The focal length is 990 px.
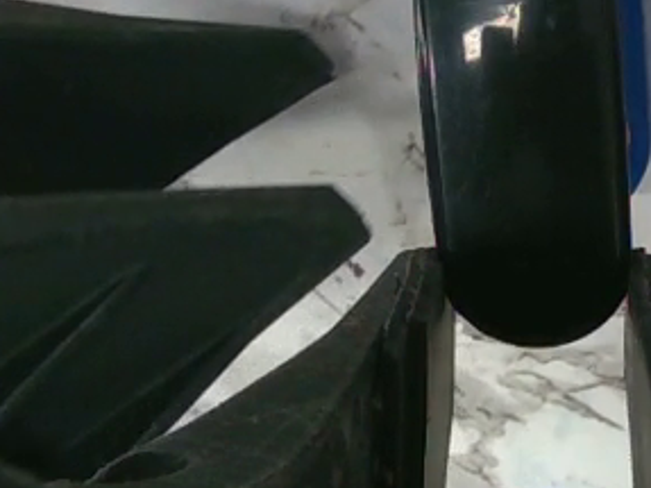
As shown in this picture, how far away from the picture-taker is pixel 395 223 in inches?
9.98

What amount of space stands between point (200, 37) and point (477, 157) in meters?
0.101

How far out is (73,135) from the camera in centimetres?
22.6

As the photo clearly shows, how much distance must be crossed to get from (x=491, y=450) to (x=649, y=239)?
96 mm

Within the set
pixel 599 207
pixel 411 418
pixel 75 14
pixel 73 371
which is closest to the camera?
pixel 411 418

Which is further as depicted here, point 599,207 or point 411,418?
point 599,207

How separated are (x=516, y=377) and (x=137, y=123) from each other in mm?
111

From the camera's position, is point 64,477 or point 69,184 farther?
point 69,184

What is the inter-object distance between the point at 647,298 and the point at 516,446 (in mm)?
165

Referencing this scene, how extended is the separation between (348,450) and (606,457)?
0.187 meters

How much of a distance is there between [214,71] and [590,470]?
139mm

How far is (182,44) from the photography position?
215 mm

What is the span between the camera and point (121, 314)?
0.176 m

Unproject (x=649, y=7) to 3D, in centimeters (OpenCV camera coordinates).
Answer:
(6.1, -4.5, 17.7)

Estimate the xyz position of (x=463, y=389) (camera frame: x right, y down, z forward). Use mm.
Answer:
(38, 39, 271)

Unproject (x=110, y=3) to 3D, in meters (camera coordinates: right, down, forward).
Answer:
(-0.055, -0.064, 0.276)

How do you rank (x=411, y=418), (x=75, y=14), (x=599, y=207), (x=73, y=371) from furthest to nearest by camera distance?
(x=75, y=14)
(x=73, y=371)
(x=599, y=207)
(x=411, y=418)

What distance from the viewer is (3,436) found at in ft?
0.598

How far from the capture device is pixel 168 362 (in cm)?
18.4

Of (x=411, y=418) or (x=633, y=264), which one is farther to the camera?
(x=633, y=264)

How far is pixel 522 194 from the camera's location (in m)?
0.130

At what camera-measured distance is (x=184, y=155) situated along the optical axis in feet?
0.764

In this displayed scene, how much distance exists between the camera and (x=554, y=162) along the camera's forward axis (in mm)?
127
